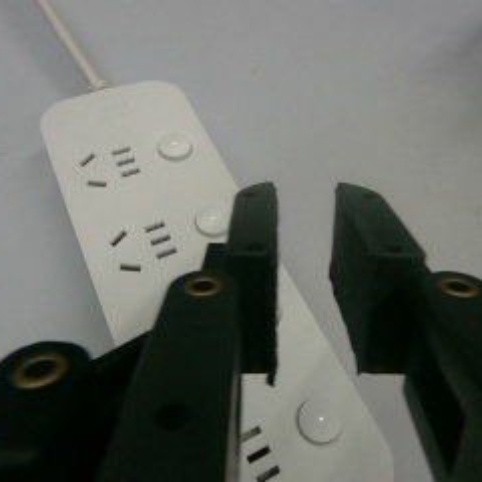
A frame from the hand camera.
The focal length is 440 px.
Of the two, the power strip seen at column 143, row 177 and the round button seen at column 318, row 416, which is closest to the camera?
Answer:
The round button
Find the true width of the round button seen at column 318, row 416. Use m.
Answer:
0.015 m
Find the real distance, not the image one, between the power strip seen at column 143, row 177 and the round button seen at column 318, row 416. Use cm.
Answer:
11.7 cm
